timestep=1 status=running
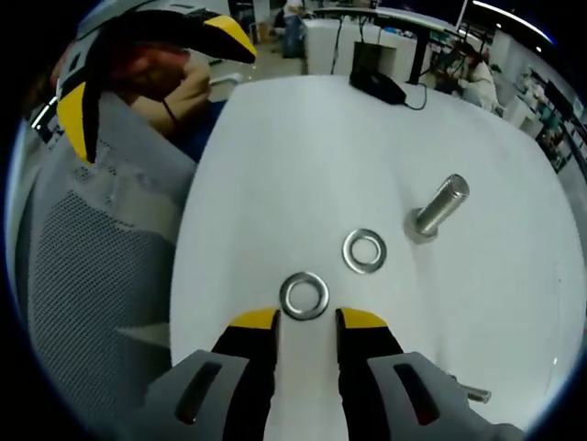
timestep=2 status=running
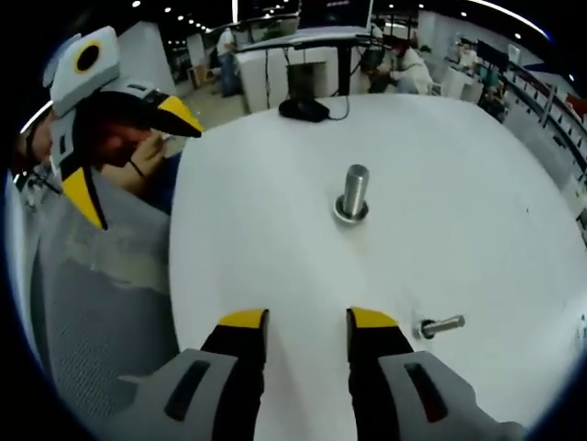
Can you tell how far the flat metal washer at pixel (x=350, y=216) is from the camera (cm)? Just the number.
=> 19.9
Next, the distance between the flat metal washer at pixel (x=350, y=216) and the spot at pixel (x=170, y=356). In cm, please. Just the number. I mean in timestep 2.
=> 25.9
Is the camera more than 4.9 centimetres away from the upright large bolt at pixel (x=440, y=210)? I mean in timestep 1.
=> Yes.
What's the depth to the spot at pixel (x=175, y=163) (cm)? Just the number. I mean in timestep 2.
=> 65.0
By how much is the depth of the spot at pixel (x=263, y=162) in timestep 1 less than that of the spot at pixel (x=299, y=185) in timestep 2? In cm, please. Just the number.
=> 4.8
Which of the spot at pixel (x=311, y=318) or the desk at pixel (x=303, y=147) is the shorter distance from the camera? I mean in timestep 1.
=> spot at pixel (x=311, y=318)
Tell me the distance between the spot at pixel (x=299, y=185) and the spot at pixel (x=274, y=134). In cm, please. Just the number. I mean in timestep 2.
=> 14.7
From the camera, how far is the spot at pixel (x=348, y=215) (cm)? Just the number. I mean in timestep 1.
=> 16.2
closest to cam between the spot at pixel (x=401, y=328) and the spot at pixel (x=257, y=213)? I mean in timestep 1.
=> spot at pixel (x=401, y=328)
